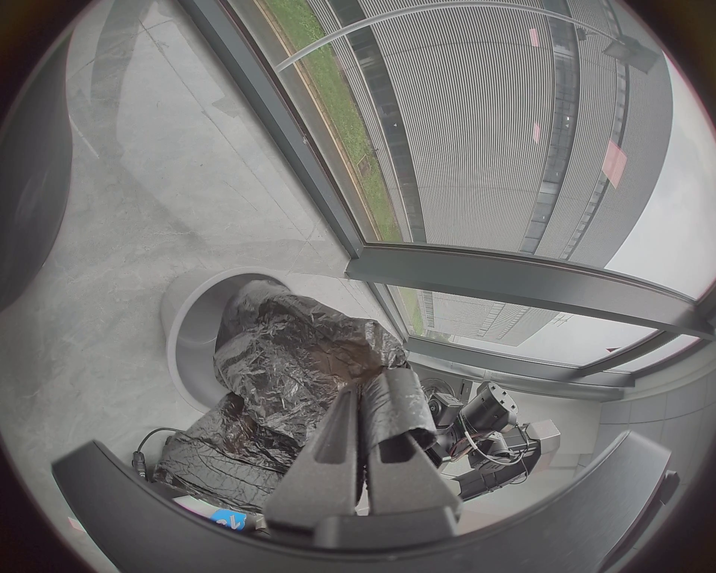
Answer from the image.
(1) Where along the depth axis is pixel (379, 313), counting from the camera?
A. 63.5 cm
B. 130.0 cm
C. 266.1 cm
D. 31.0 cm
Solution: B
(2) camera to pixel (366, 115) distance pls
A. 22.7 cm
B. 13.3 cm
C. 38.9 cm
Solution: C
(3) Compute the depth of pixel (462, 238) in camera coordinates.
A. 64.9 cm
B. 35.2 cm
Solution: A
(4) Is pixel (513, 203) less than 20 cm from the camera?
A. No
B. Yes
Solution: A
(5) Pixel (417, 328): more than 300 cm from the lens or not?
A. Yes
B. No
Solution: B
